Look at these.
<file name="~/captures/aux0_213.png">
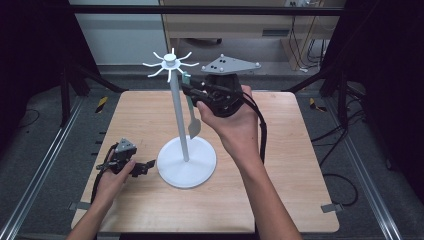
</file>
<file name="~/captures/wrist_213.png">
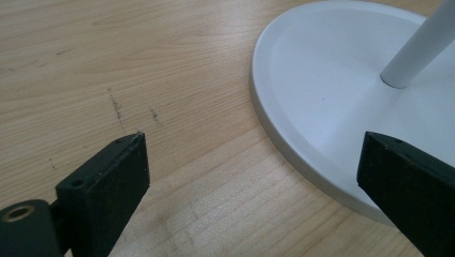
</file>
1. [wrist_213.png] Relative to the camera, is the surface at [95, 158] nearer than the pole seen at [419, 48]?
Yes.
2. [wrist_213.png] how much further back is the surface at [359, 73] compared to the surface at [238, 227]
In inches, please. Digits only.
2.1
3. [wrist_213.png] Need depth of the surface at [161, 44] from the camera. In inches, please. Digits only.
7.6
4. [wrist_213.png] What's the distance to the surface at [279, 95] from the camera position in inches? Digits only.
6.2
